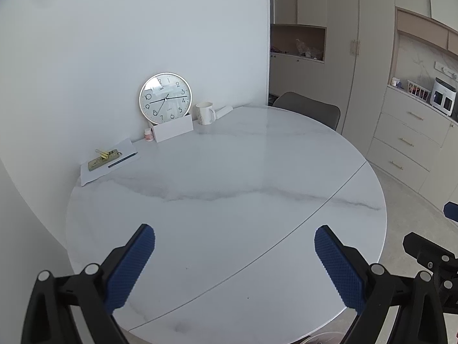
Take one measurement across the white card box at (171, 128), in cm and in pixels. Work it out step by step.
Physical span ≈ 19.2 cm
Edge pixels: (153, 135), (192, 121)
Apparent span = √((192 - 153)² + (135 - 121)²) = 41 px
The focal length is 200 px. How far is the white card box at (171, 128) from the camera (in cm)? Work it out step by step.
Depth = focal length · physical span / apparent span = 200 · 19.2 / 41 = 93.7 cm
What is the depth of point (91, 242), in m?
0.448
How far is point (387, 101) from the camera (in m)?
1.464
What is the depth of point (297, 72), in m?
2.215
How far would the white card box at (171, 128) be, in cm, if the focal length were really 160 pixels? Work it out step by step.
Depth = focal length · physical span / apparent span = 160 · 19.2 / 41 = 74.9 cm
